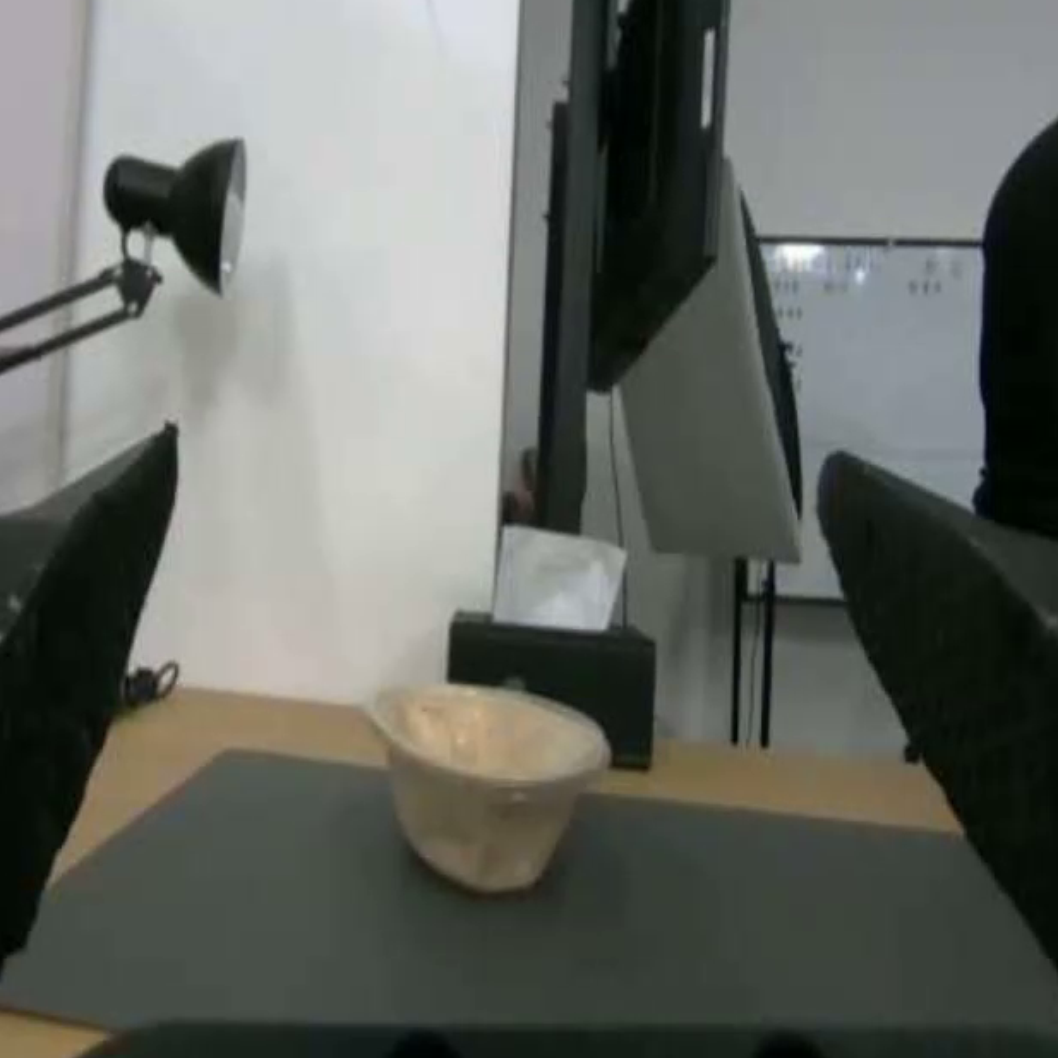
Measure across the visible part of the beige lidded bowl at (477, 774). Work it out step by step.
True span ~ 14.2 cm
Opposite edges: (369, 710), (566, 828)
Apparent span = sqrt((566 - 369)**2 + (828 - 710)**2) = 230 px
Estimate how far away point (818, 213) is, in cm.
287.4
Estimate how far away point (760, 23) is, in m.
2.937
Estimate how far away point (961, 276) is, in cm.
274.1
